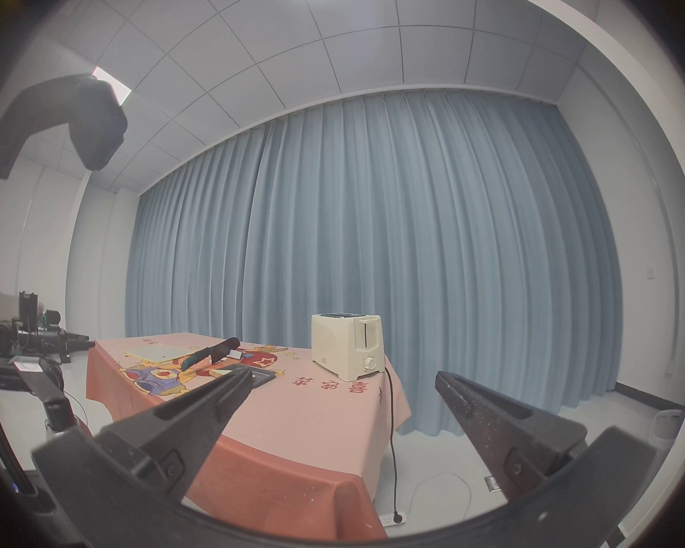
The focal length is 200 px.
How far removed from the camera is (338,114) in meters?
1.450

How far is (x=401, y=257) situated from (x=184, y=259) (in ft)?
7.045

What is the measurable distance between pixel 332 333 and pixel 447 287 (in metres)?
0.863

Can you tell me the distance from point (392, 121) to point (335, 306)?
4.921ft

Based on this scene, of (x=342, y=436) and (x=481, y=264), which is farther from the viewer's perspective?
(x=481, y=264)

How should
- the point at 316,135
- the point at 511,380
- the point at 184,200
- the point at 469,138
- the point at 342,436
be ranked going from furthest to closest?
1. the point at 184,200
2. the point at 316,135
3. the point at 469,138
4. the point at 511,380
5. the point at 342,436

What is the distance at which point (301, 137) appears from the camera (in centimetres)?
149.7

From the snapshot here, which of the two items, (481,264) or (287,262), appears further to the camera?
(287,262)

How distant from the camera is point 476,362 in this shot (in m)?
0.961

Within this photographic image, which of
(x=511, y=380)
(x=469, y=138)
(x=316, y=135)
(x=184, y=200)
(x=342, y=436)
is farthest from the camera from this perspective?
(x=184, y=200)

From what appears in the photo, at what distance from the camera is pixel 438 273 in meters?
1.079

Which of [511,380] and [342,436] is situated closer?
[342,436]

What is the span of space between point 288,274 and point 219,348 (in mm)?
849

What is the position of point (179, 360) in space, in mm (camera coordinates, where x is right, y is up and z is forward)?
(-541, -284, 496)

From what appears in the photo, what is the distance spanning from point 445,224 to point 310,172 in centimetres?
107.2

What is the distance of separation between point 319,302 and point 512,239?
4.353ft

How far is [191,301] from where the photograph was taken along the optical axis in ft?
5.383

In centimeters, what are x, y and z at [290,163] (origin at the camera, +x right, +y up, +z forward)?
(-44.2, 93.7, 150.0)

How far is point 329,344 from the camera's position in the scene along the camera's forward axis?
0.507 meters

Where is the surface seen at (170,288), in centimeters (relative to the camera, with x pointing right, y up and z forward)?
(-197.2, -15.7, 178.7)

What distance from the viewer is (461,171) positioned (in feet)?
3.588

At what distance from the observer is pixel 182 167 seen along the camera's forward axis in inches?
81.56

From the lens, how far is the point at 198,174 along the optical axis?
1.879m
